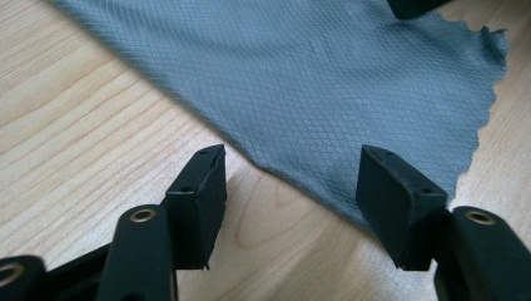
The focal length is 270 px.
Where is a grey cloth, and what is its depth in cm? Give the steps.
Position in the image: (316, 78)
Opposite edges: (102, 39), (476, 141)
Span in the image = sqrt((476 - 102)**2 + (141 - 39)**2) = 388 px
True span ~ 18.7 cm
Distance = focal length * true span / span in the image = 270 * 18.7 / 388 = 13.0 cm
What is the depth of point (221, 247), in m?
0.10
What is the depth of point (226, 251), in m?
0.10
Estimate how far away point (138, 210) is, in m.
0.07
